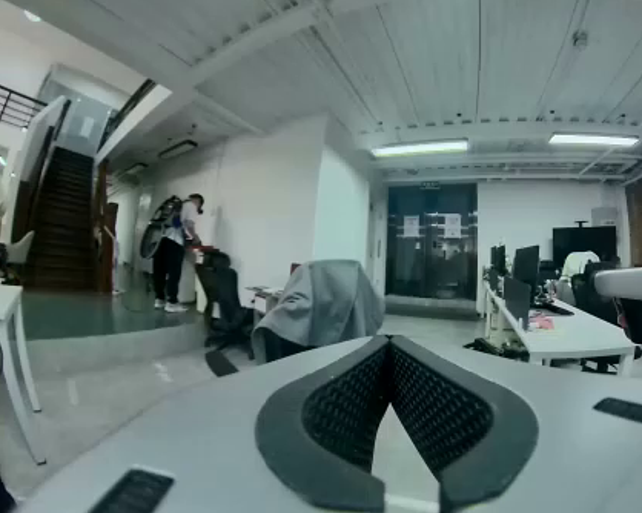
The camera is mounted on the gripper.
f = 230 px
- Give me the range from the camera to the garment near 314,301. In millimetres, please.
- 730 mm
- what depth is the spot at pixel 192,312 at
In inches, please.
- 117.9 in
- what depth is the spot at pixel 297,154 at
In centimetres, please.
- 277.0 cm
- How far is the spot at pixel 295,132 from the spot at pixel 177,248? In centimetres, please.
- 207.2 cm
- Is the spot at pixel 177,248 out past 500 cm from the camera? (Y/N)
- N
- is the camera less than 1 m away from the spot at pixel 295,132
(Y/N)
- N
